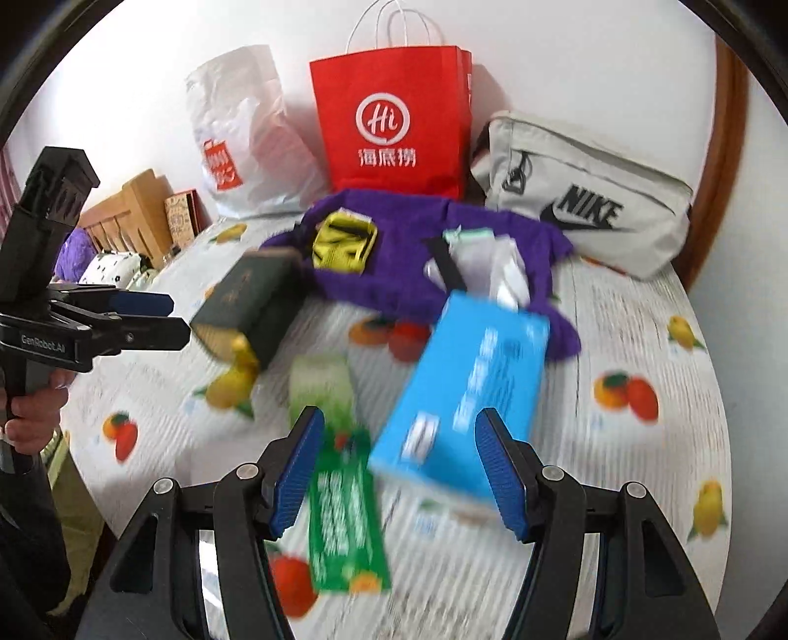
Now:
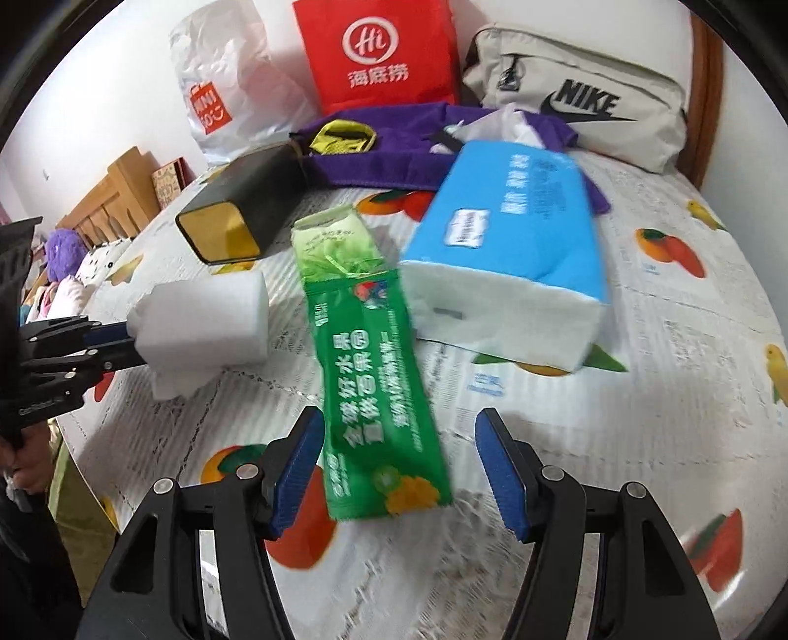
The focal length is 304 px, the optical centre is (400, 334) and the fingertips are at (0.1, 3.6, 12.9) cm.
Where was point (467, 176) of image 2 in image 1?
[437, 362]
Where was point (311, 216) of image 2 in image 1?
[307, 350]
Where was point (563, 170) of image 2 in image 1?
[527, 353]
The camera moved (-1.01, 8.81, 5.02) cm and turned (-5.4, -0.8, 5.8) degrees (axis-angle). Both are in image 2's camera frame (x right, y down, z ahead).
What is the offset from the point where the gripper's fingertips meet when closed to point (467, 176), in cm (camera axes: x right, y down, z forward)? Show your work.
In image 1: (437, 362)
Lens distortion: too large to triangulate
Depth by eye ≈ 15.5 cm
Right of the camera ≈ 3.8 cm
Down from the camera ≈ -9.1 cm
Offset = (right, down, depth) − fingertips = (3.8, -9.1, 15.5) − (0.1, 3.6, 12.9) = (3.7, -12.7, 2.6) cm
Would closing now pinch that exact spot? no
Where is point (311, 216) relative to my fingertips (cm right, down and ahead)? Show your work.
In image 1: (307, 350)
Lens distortion: too large to triangulate
Depth by eye ≈ 19.9 cm
Right of the camera ≈ -6.4 cm
Down from the camera ≈ -8.5 cm
Offset = (right, down, depth) − fingertips = (-6.4, -8.5, 19.9) − (0.1, 3.6, 12.9) = (-6.5, -12.1, 7.0) cm
Would closing now pinch that exact spot? no
